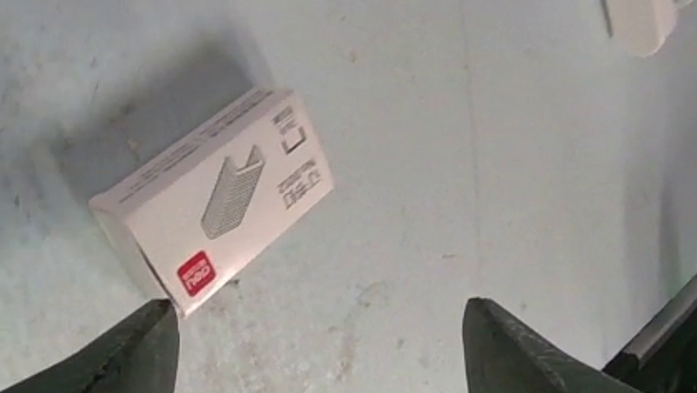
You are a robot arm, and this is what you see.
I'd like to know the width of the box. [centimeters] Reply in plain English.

The box: about 3.2 cm.

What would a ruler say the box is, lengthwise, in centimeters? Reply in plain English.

That's around 5.6 cm.

